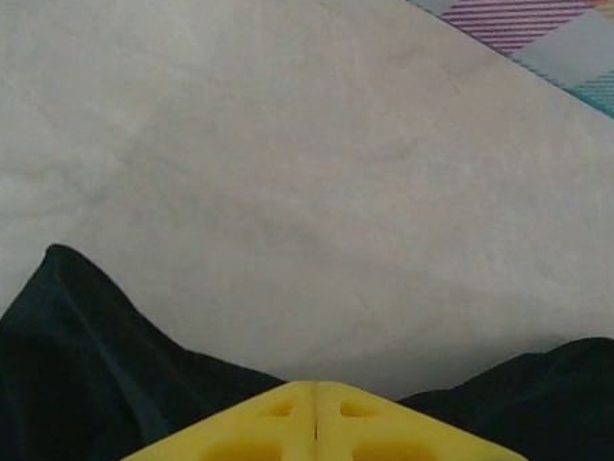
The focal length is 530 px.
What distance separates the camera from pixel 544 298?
0.462 metres

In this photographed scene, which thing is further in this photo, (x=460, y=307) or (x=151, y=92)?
(x=460, y=307)

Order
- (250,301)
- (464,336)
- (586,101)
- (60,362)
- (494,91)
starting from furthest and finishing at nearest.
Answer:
(586,101), (494,91), (464,336), (250,301), (60,362)

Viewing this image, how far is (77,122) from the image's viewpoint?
30.8 cm

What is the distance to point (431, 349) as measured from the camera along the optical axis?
401mm

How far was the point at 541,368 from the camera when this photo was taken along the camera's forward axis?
0.434 meters

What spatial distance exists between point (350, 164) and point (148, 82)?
0.494ft

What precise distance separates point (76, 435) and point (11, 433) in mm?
31

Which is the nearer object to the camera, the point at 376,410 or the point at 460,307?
the point at 376,410

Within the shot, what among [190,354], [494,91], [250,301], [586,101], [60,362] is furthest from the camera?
[586,101]

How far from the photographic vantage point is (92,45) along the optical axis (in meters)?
0.317

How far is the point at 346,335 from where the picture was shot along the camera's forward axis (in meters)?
0.370

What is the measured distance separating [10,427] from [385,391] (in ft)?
0.761

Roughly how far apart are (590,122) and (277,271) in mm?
373

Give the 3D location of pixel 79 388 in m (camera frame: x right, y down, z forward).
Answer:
(-0.121, 0.084, 0.286)

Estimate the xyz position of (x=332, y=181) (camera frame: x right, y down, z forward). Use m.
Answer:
(0.019, -0.036, 0.380)

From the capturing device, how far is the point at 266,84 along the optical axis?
366 millimetres

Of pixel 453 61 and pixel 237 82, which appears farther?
pixel 453 61

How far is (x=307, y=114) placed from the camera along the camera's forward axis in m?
0.378

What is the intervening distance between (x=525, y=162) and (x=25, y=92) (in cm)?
39.7

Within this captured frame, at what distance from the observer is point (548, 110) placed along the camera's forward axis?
19.59 inches

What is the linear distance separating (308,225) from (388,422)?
293 mm

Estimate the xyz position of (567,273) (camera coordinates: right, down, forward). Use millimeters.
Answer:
(236, 39, 479)
